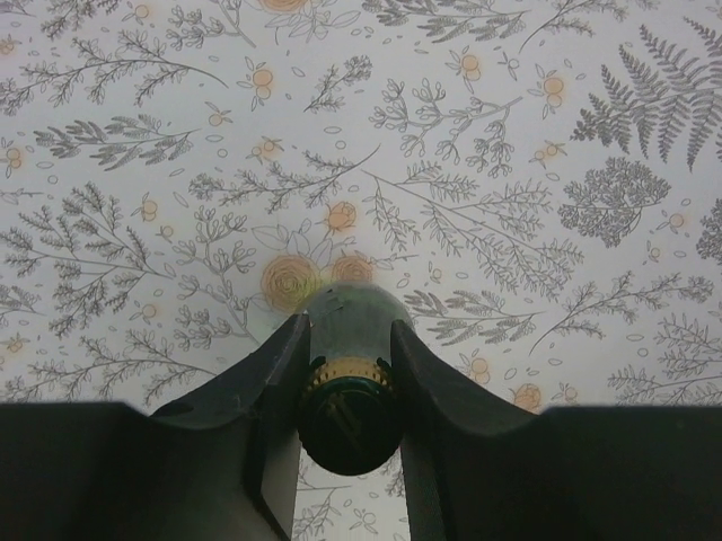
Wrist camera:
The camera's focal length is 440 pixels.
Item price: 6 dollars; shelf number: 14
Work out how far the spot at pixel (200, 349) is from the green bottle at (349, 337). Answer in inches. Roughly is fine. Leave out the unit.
7
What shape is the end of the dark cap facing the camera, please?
Round
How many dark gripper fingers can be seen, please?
Two fingers
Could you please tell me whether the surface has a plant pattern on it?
Yes, the surface is covered with drawings of leaves and sprigs.
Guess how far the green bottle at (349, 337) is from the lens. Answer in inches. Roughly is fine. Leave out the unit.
6
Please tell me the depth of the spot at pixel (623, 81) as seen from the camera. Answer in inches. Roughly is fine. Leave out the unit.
12
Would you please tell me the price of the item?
The item's price is 6 dollars.
